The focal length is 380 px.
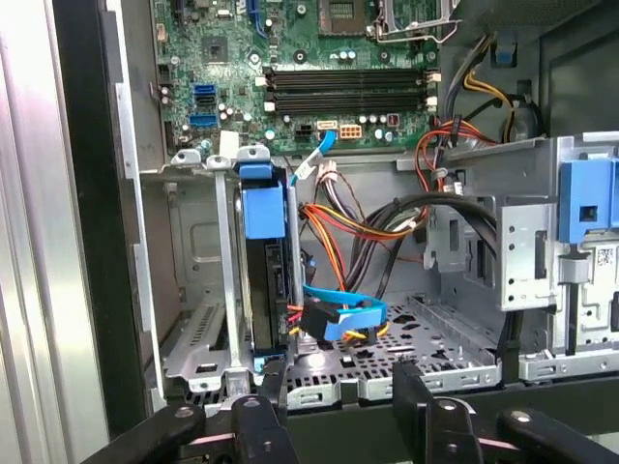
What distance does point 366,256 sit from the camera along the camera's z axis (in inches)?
12.27

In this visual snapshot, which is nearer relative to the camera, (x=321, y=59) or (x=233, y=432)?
(x=233, y=432)

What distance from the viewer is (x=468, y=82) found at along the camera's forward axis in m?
0.33

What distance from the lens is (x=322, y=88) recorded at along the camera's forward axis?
0.33 meters

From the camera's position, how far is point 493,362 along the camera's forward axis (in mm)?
232

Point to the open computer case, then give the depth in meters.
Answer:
[198,329], 0.288 meters

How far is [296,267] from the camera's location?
22.0cm

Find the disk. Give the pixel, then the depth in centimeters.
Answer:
[262,275], 21.2 centimeters

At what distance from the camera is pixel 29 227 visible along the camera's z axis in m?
0.34

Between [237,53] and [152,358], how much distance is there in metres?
0.26

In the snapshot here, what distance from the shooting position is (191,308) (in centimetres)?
35.7

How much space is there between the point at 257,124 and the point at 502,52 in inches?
9.60

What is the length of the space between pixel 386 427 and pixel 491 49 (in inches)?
13.60

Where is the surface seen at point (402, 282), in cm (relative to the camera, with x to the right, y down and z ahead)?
(9.3, 4.6, 38.2)

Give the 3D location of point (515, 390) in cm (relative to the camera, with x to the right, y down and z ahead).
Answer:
(11.8, 8.8, 21.7)

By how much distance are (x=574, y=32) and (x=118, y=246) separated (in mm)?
394

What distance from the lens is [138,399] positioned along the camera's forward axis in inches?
7.52

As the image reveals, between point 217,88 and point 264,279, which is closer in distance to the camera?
point 264,279

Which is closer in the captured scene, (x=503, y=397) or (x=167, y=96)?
(x=503, y=397)
